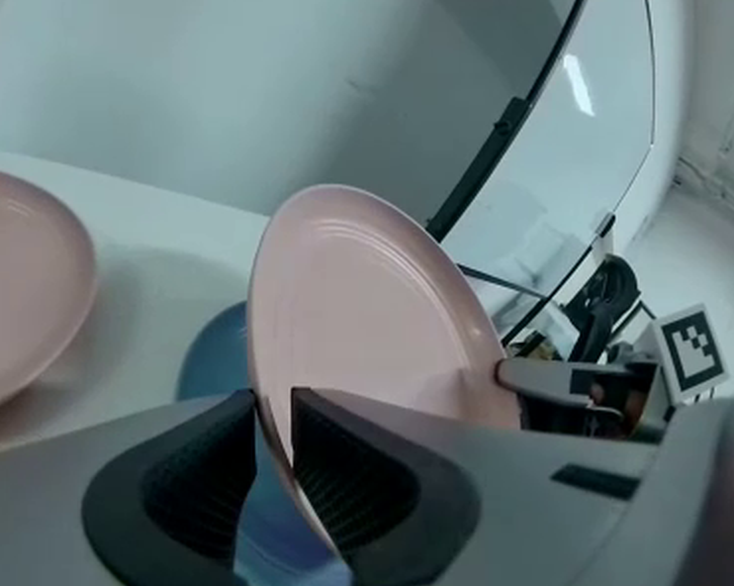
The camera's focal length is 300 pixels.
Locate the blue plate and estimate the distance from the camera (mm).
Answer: column 208, row 361, 185 millimeters
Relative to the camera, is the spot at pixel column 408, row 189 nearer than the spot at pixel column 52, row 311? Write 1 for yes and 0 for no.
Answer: 0
